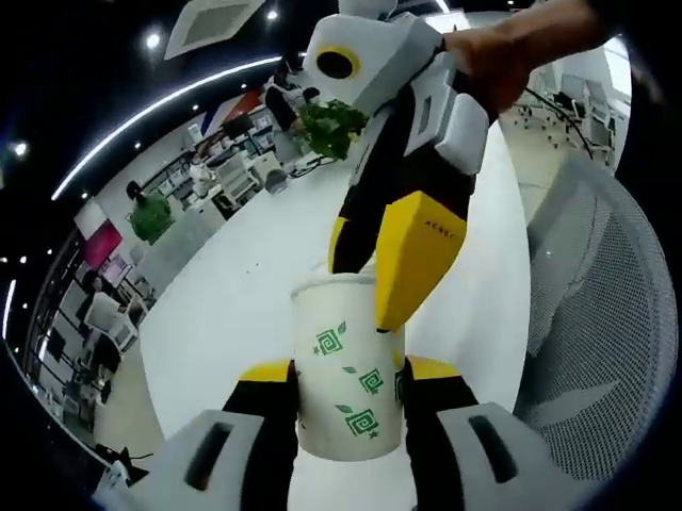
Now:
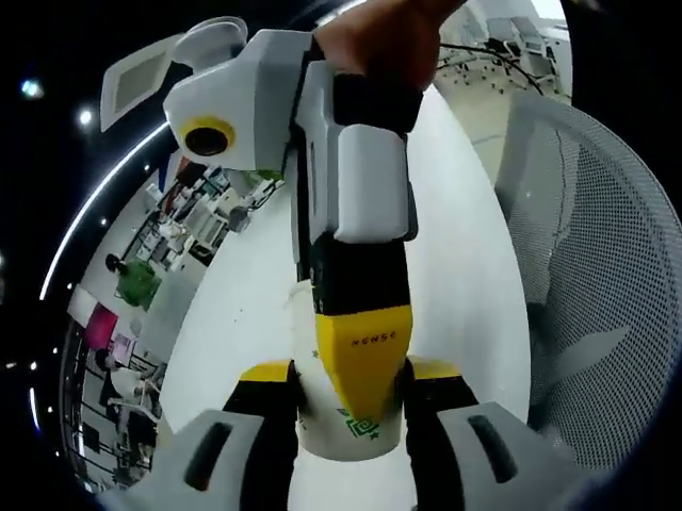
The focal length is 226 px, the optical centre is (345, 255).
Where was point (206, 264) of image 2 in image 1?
[225, 216]
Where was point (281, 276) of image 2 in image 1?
[305, 248]
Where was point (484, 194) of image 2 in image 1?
[516, 230]
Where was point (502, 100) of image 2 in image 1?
[554, 154]
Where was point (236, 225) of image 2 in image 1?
[271, 186]
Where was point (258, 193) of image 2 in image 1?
[301, 163]
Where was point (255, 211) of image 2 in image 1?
[293, 179]
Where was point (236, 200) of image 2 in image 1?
[274, 164]
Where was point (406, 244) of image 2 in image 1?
hidden
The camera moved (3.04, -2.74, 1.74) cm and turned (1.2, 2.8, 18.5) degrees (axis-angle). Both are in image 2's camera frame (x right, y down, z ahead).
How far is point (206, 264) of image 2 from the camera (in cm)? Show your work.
Same point in image 1: (225, 216)
Lens distortion: too large to triangulate
Depth by eye ≈ 264.7 cm
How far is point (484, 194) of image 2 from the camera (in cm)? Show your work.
Same point in image 1: (516, 230)
Lens distortion: too large to triangulate
Depth by eye ≈ 31.0 cm
